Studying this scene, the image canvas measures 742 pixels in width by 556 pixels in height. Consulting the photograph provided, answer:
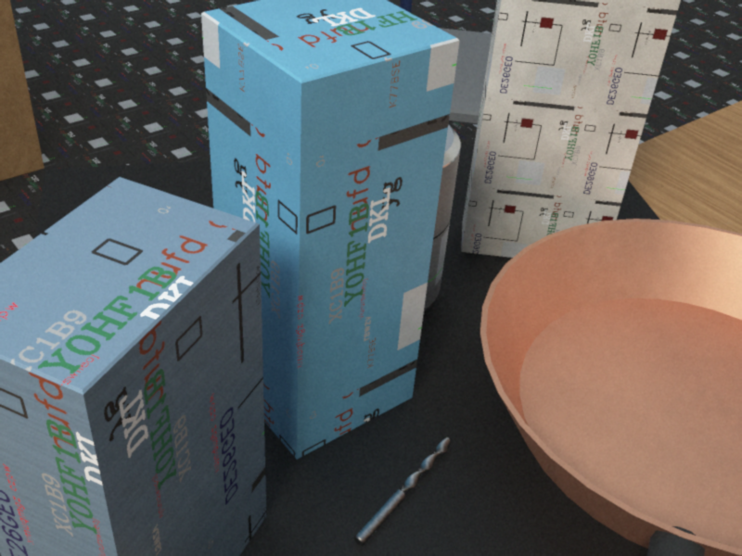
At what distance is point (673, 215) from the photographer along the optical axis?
0.615 meters

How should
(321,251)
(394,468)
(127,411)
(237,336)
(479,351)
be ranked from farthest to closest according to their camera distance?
(479,351)
(394,468)
(321,251)
(237,336)
(127,411)

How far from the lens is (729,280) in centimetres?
52.2

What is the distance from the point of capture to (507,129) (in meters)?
0.504

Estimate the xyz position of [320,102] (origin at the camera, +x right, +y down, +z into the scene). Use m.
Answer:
(-0.018, -0.063, 0.305)

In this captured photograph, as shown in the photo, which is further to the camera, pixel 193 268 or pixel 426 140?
pixel 426 140

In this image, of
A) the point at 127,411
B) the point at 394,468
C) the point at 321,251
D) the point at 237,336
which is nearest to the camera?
the point at 127,411

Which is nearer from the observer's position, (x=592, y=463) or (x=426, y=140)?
(x=426, y=140)

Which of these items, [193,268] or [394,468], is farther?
[394,468]

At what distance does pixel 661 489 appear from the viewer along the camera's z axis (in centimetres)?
41.5

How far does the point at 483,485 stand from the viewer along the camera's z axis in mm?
416

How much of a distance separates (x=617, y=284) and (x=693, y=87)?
8.846 feet

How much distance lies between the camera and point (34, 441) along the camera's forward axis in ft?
0.829

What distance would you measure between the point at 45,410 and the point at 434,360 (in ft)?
0.899

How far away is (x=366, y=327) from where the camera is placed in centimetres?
39.7

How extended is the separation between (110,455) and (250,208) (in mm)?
142

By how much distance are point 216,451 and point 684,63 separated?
3.156 m

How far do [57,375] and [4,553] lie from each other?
0.122 m

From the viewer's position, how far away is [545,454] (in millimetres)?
379

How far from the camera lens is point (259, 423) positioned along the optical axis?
1.143ft

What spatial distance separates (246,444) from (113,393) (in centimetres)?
11.1

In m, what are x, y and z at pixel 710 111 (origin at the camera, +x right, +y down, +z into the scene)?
(1.119, -0.548, 2.821)

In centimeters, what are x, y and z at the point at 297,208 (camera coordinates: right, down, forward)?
(-2.8, -2.7, 32.9)
